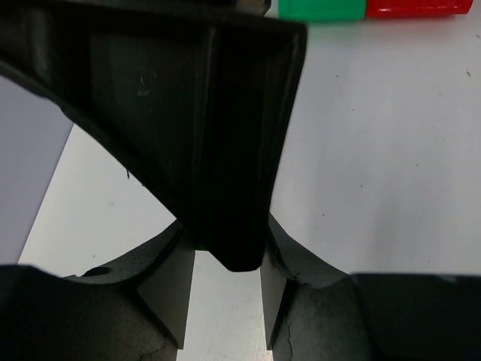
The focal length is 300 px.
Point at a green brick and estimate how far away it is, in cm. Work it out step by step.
Position in the image: (306, 10)
Edges: (279, 10), (365, 10)
Apparent size = 365 - 279 = 86 px
True size ≈ 11.9 cm
Depth = focal length · true size / apparent size = 300 · 11.9 / 86 = 41.5 cm
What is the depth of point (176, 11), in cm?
7.0
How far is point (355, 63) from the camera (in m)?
0.412
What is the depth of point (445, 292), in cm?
3.2
